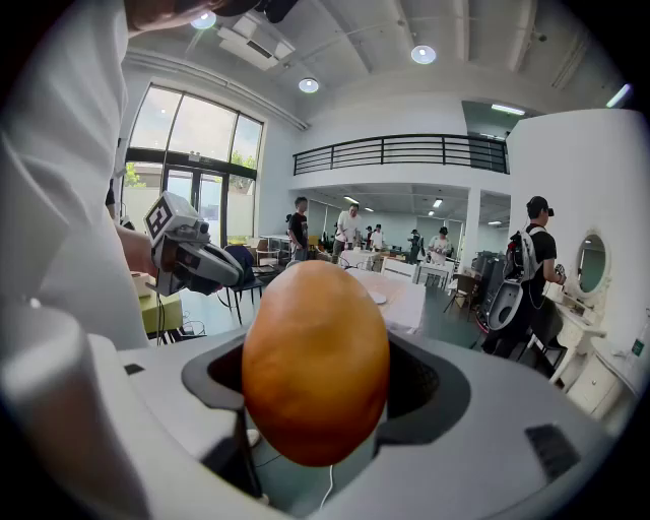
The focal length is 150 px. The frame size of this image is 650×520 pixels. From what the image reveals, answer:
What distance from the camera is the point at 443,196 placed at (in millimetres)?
3546

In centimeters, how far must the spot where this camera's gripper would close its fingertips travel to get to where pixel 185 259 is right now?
20.5

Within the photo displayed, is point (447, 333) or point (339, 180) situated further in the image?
point (339, 180)

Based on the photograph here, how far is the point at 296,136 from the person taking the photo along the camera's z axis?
469.4cm

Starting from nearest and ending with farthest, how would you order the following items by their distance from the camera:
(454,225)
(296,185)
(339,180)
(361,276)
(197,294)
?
(361,276) < (197,294) < (339,180) < (296,185) < (454,225)

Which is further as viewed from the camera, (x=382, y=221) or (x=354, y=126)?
(x=382, y=221)

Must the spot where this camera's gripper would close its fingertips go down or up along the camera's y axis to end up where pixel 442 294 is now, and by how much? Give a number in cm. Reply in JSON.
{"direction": "down", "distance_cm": 76.8}

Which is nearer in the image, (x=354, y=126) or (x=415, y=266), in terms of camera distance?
(x=415, y=266)

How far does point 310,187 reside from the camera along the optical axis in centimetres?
463.6

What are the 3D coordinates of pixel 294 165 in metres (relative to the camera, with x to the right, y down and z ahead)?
(-1.090, -3.297, 4.959)

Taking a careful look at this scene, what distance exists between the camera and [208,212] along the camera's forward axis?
3.333m

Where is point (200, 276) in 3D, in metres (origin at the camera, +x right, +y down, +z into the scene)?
(-0.181, 0.029, 0.188)

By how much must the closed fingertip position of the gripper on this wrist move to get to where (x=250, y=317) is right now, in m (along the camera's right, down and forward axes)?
(-0.927, 0.708, 1.646)

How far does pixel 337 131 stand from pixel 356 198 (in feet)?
8.324

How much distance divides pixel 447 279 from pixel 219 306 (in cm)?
453.1

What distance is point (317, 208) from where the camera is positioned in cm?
631.7

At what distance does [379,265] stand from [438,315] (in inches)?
63.13

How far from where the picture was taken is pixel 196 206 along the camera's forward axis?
118.85 inches

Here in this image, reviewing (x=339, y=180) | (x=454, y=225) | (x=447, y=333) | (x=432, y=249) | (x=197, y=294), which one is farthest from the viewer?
(x=454, y=225)

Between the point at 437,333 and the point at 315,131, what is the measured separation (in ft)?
20.022

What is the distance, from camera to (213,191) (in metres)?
3.319

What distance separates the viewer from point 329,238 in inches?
272.63

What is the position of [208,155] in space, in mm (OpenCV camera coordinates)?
(-2927, -2562, 2907)

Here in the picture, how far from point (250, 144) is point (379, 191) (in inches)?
166.76

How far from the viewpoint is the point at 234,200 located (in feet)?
12.675

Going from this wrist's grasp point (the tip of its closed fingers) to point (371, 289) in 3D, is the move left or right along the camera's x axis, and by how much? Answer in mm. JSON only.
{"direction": "right", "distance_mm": 315}

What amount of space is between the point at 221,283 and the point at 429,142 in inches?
175.55
